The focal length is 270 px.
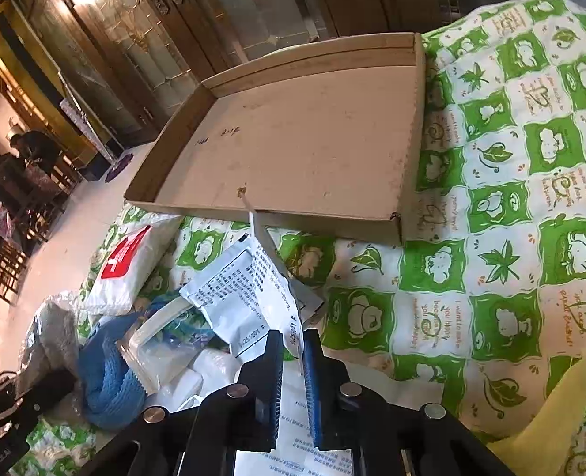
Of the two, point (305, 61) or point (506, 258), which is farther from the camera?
point (305, 61)

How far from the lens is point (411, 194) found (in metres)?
0.15

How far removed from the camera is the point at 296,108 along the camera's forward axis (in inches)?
10.03

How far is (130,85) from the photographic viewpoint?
4.689 ft

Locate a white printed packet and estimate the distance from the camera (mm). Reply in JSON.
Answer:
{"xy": [269, 284], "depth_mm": 140}

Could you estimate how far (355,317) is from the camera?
6.00 inches

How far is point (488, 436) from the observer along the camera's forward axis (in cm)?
8.0

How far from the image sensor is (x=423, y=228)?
0.566 ft

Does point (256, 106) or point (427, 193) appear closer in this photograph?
point (427, 193)

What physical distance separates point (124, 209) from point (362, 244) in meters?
0.32

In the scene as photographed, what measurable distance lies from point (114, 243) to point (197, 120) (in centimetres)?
19.9

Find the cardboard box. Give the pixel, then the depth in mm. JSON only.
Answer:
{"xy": [313, 143], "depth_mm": 221}

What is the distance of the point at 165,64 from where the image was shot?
3.968 feet

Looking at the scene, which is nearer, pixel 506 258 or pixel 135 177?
pixel 506 258

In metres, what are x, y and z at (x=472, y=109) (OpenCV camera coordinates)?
(0.137, -0.104, 0.162)

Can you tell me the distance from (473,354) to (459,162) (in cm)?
13.3

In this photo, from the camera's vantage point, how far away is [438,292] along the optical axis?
14.5 cm

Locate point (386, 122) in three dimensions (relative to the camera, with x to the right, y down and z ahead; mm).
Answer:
(74, -94, 198)

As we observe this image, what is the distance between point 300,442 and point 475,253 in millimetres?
145
